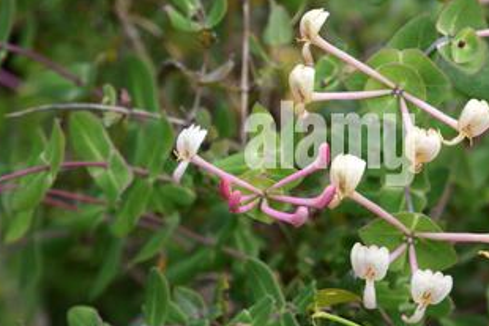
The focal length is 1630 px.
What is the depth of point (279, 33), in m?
0.48
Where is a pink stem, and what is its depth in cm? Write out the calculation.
Position in the image: (352, 95)
Endpoints: (313, 98), (393, 92)
Size in pixels = √((393 − 313)² + (98 − 92)²) = 80 px
Actual size ≈ 2.0 cm
Depth = focal length × actual size ÷ size in pixels = 1630 × 2.0 ÷ 80 = 40.8 cm
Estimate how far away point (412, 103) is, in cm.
40.6
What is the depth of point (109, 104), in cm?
46.8
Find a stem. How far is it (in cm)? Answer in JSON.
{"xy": [245, 33], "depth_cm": 47.9}
